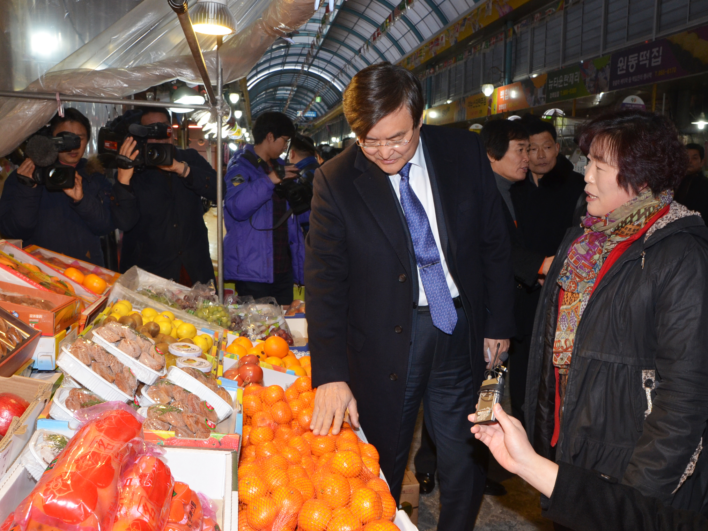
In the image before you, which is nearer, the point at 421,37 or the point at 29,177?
the point at 29,177

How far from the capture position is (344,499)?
1512 millimetres

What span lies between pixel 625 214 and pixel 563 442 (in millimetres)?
714

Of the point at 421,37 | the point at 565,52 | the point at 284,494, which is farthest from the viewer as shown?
the point at 421,37

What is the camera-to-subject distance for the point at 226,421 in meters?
1.79

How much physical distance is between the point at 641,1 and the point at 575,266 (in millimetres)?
7849

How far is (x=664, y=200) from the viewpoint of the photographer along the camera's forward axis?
1600 mm

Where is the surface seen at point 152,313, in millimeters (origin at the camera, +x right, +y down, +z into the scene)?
(-975, 233, 2689)

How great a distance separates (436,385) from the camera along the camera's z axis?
2.07 m

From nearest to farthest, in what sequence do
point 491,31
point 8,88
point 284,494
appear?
point 284,494
point 8,88
point 491,31

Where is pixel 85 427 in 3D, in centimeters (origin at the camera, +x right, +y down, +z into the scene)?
(-58, 35, 121)

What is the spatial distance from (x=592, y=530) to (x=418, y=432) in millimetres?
2826

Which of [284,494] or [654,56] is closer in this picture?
[284,494]

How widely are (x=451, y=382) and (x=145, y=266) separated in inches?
95.9

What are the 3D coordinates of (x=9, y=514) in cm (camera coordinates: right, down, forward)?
(-72, 52, 116)

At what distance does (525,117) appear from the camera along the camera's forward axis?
3229 mm

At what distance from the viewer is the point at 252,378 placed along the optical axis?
224 cm

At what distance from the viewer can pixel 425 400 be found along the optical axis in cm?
214

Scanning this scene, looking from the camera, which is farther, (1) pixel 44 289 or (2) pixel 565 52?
(2) pixel 565 52

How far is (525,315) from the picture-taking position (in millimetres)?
3182

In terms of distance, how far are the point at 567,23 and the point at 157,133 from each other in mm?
8725

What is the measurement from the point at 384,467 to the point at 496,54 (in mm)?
12069

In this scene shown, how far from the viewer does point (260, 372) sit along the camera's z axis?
90.4 inches
